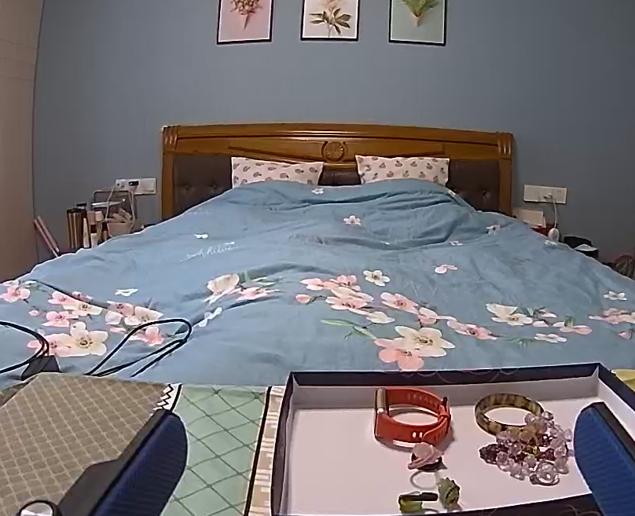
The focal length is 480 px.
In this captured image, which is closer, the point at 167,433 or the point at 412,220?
the point at 167,433

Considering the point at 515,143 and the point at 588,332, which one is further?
the point at 515,143

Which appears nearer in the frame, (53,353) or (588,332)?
(53,353)

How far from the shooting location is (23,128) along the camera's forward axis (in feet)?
7.984

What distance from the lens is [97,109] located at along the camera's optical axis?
2479 mm

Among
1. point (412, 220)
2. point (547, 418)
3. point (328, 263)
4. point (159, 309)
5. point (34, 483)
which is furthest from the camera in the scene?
point (412, 220)

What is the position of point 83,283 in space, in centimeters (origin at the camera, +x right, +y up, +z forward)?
(-58.1, -5.7, 109.8)

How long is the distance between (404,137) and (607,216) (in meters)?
1.258

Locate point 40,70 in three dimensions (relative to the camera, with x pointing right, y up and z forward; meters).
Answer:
(-1.727, 1.139, 2.453)

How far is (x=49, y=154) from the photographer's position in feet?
8.372

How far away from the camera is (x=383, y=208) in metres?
1.989

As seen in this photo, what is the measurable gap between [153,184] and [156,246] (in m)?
1.269

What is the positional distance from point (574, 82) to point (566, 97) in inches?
4.26

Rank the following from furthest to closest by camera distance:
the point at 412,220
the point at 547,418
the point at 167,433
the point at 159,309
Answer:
the point at 412,220
the point at 159,309
the point at 547,418
the point at 167,433

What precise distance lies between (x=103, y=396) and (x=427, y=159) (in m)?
2.005

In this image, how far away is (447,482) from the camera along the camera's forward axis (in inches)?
11.04

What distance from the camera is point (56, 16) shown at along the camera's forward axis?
2.383 metres

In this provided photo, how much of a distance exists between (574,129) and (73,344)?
2.521 m

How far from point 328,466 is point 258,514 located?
2.75 inches

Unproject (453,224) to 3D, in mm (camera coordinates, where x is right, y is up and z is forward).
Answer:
(540, 137, 1873)

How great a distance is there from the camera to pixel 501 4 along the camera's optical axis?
7.217 ft

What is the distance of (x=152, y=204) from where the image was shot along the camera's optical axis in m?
2.545

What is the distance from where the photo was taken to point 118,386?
1.404 feet
